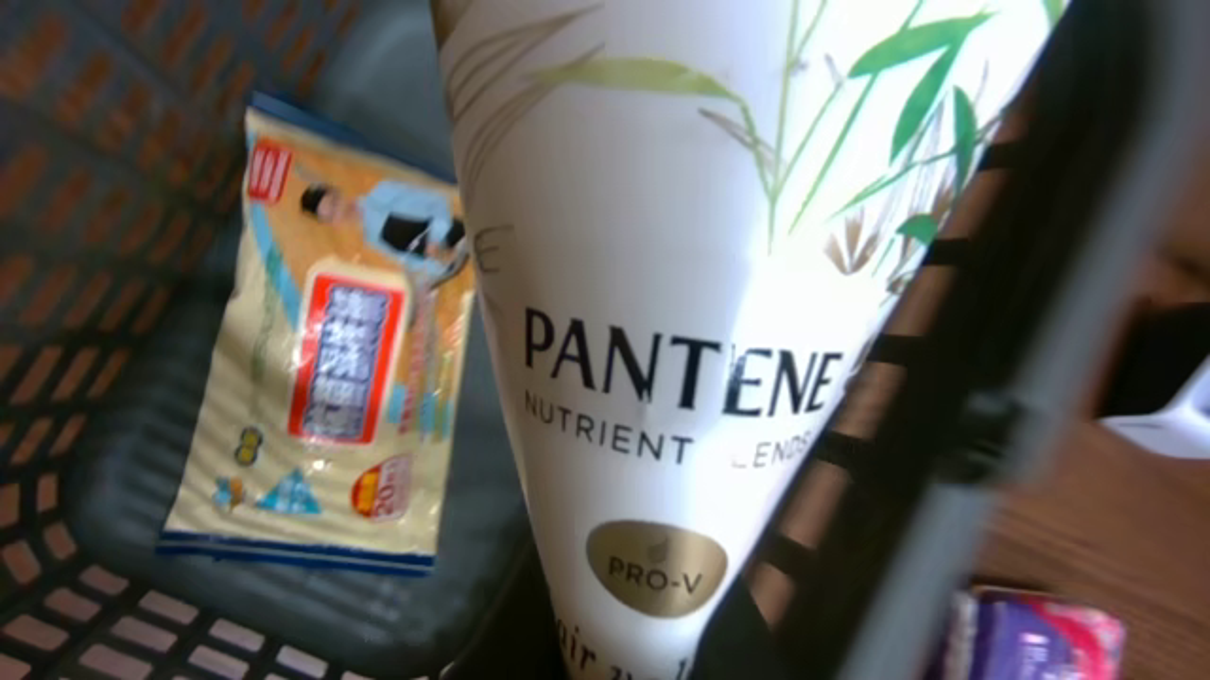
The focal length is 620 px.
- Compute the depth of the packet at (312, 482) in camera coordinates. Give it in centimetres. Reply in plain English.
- 31.9 cm from the camera.
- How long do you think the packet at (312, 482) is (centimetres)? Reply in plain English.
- My estimate is 22.0 cm.
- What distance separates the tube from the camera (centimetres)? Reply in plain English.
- It's 5.4 cm away.
